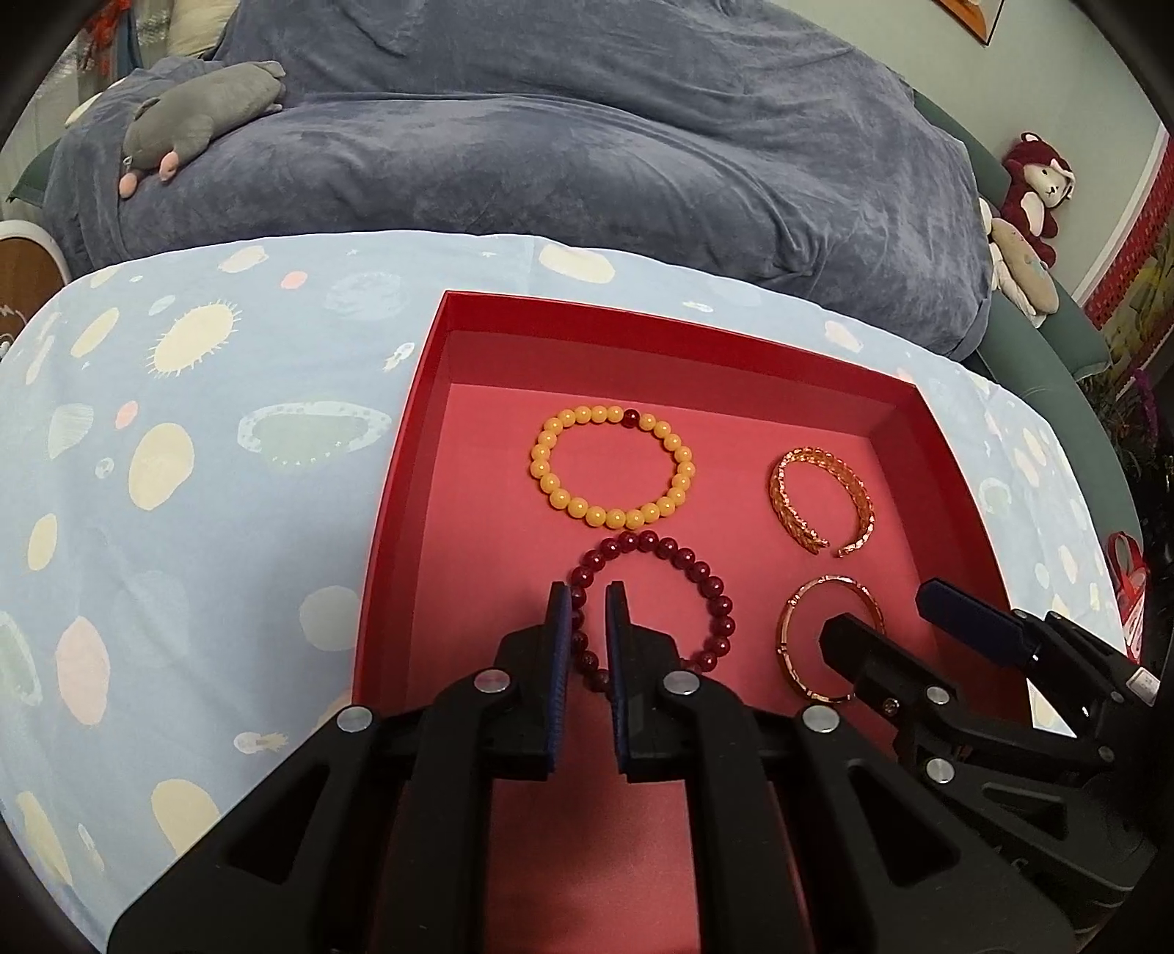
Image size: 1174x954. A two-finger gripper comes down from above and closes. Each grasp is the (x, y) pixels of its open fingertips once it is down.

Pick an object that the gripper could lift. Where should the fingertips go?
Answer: [[746, 481], [878, 506]]

